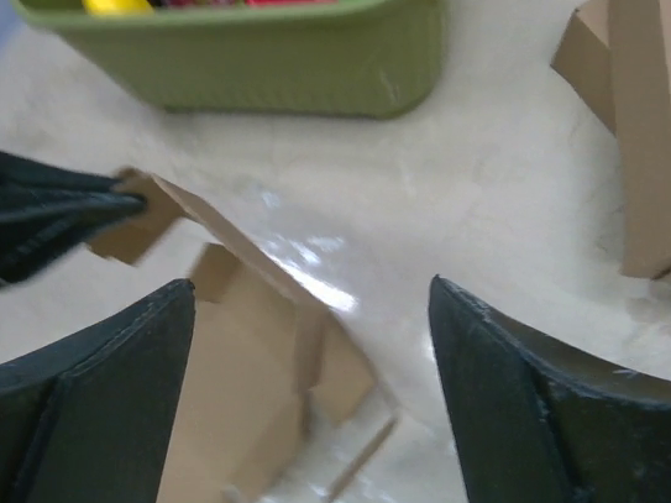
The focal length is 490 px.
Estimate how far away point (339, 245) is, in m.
0.425
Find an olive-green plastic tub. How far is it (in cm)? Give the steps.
Location: (279, 62)
Edges: (26, 22), (446, 22)
Span in pixels = 446 - 26 = 420 px
Physical span ≈ 33.1 cm
Depth = focal length × physical span / span in pixels = 490 × 33.1 / 420 = 38.6 cm
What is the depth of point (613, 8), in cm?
35.5
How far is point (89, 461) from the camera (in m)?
0.081
